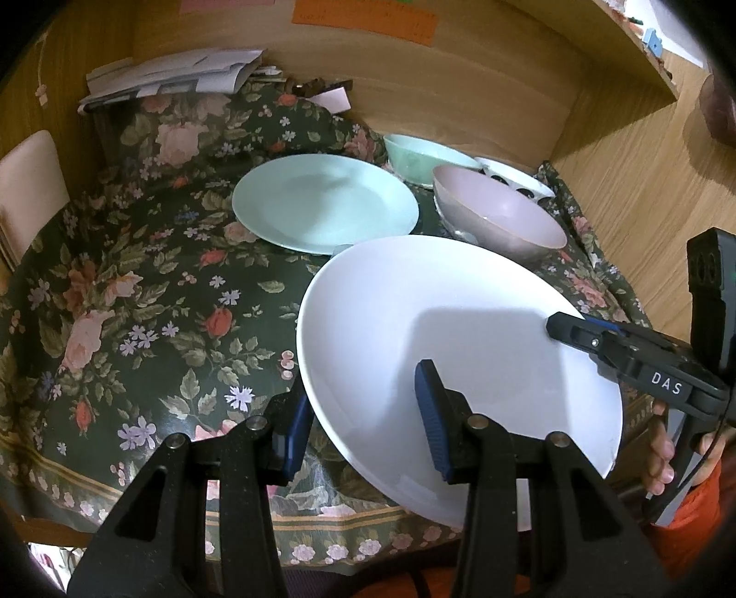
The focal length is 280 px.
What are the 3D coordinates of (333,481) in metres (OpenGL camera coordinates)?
(-0.017, -0.095, -0.122)

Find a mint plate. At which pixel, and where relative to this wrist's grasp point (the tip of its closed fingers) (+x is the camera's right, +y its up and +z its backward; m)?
(321, 202), offset (-0.047, 0.131, -0.146)

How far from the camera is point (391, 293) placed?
0.162 m

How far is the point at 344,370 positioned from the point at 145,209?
0.909ft

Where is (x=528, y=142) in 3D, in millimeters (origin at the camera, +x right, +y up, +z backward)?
(314, 302, -426)

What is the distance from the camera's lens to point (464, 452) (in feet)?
0.221

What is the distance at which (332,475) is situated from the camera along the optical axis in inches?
4.87

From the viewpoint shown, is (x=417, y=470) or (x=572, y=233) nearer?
(x=417, y=470)

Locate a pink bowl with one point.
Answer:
[501,215]

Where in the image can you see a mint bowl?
[423,153]

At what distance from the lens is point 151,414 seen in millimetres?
114

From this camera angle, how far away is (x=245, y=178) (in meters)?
0.257

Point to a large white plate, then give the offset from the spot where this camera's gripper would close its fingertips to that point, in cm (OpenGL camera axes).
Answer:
[441,340], offset (4.2, 1.0, -2.4)

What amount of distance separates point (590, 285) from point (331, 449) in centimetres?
36.5

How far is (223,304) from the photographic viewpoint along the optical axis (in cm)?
17.2

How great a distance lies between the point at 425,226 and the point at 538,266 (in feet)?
0.475

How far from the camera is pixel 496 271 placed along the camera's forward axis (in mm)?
192

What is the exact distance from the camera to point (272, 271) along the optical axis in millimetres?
201

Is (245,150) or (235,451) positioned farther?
(245,150)

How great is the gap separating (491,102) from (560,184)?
0.659 feet
